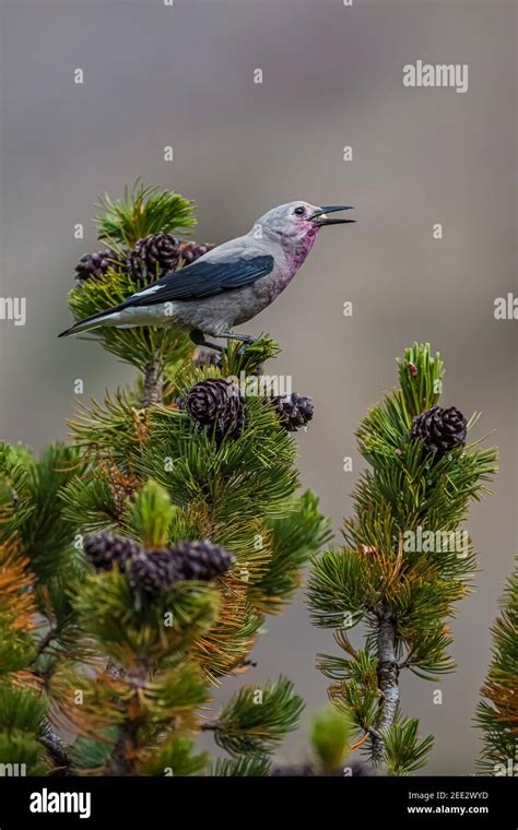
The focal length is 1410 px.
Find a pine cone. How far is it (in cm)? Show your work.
Position in the image: (216, 406)
Edge pixels: (193, 386), (242, 428)
Size in pixels = sqrt((242 - 193)^2 + (428 - 386)^2) = 65 px
True size ≈ 4.7 cm
Distance from the camera = focal length * true size / size in pixels = 1410 * 4.7 / 65 = 102.0 cm
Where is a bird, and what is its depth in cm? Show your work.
Position in the image: (226, 280)
Edge pixels: (60, 336), (351, 208)
Size in pixels = sqrt((351 - 60)^2 + (336 - 208)^2) = 318 px
True size ≈ 32.7 cm
Distance from the camera = focal length * true size / size in pixels = 1410 * 32.7 / 318 = 145.0 cm
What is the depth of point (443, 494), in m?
1.048
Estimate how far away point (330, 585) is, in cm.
104.0
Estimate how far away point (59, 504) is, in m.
1.122
